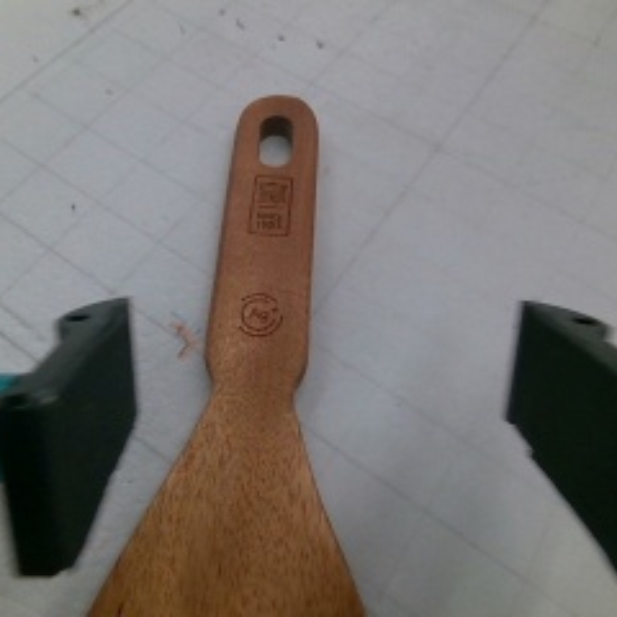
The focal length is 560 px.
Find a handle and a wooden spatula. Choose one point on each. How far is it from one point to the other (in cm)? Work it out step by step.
Handle: at (258, 330), depth ≈ 13.6 cm
Wooden spatula: at (232, 554), depth ≈ 11.6 cm
Offset in the image plane ≈ 4.6 cm
Depth offset = 13.6 − 11.6 = 2.0 cm
Distance = √(offset in the image plane² + depth offset²) = √(4.6² + 2.0²) = 5.0 cm
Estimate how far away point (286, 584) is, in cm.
11.4
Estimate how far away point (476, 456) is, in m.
0.13
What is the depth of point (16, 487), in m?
0.06
